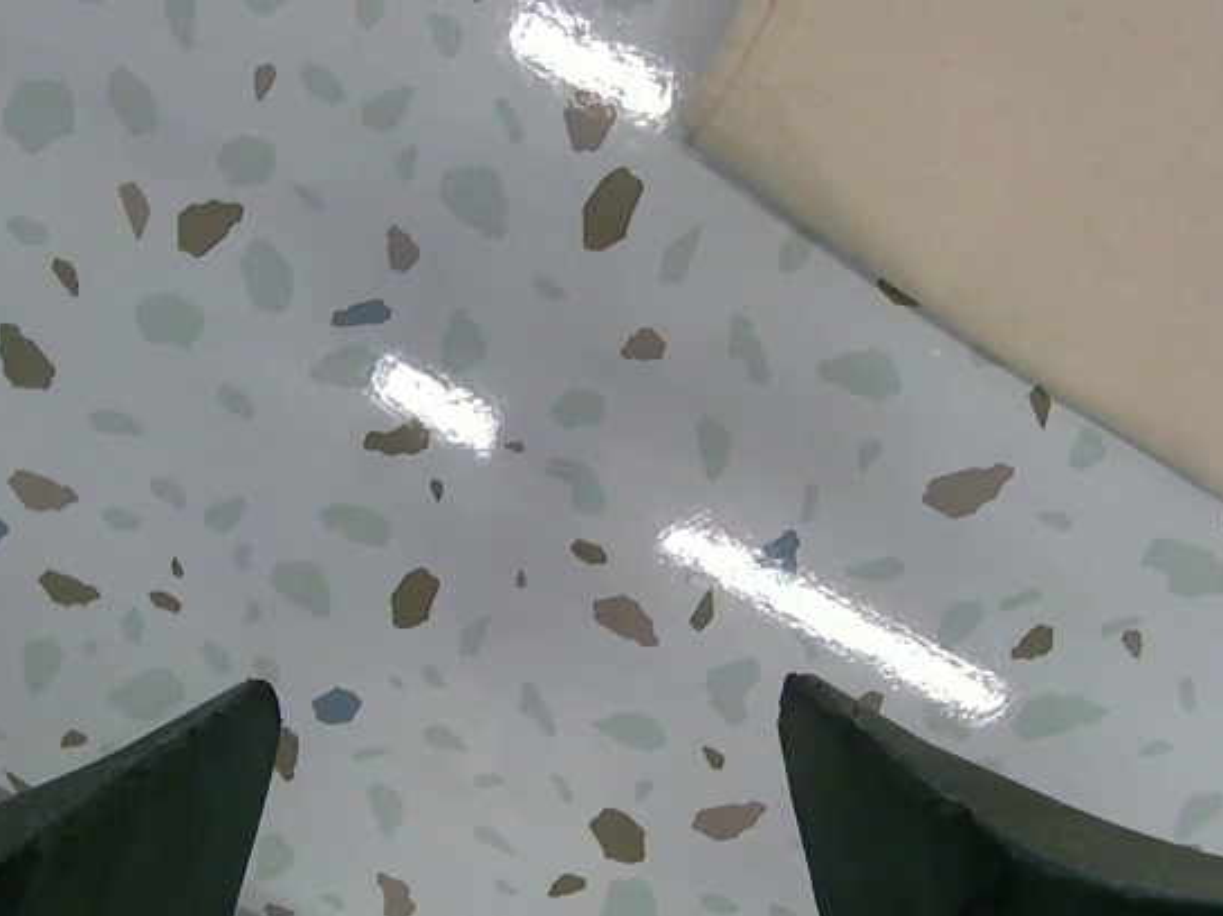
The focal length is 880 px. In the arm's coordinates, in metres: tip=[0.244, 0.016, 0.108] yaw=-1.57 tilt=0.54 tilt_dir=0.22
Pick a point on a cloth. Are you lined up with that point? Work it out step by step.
Cloth: at (1053, 169)
Going straight down, the gripper lands at: (590, 525)
Error right in the picture ≈ 0.108 m
Error up in the picture ≈ 0.091 m
Picture right, in the arm's axes = (cos(yaw), sin(yaw)) = (cos(-1.57), sin(-1.57)) = (0.001, -1.000)
Picture up, in the arm's axes = (-sin(yaw), cos(yaw)) = (1.000, 0.001)
Move = error right × picture right + error up × picture up = 0.108 × (0.001, -1.000) + 0.091 × (1.000, 0.001) = (0.091, -0.108) m
Goal = tip + move = (0.244, 0.016) + (0.091, -0.108) = (0.335, -0.092) m
Distance to move = √(0.091² + (-0.108)²) = 0.141 m
Lined up (within 0.02 m)? 0.141 ≥ 0.02, so no
